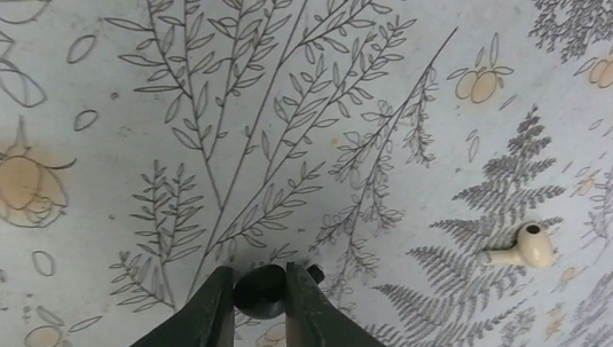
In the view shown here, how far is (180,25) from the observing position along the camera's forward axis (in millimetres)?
108

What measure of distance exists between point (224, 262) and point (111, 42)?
70 millimetres

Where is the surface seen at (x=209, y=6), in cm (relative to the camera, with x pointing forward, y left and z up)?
(11.0, 2.1, 3.6)

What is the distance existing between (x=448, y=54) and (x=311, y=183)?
0.176 ft

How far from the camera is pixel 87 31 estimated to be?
0.10 metres

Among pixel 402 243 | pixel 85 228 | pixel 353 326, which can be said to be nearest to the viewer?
pixel 353 326

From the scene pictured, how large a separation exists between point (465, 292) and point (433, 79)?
0.350 ft

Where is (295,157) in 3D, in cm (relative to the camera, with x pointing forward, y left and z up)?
(13.9, 0.4, 0.4)

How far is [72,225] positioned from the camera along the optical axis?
0.383 ft

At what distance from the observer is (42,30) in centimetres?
9.6

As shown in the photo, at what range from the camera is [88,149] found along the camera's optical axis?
0.11 metres

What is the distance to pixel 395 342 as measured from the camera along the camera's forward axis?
0.21m

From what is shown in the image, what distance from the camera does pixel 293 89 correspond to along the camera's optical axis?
0.425 ft

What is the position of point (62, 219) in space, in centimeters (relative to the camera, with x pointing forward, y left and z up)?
(11.5, 5.9, -1.1)

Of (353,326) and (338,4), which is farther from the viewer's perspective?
(338,4)

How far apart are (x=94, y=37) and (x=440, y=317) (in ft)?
0.59

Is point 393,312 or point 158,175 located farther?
point 393,312

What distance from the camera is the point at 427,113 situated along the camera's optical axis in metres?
0.16

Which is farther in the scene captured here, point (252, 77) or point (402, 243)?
point (402, 243)

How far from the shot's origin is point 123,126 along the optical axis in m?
0.11

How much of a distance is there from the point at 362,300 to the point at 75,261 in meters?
0.11

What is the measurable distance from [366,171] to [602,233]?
0.16 m

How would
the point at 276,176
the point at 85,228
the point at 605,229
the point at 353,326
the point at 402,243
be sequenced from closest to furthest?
1. the point at 353,326
2. the point at 85,228
3. the point at 276,176
4. the point at 402,243
5. the point at 605,229
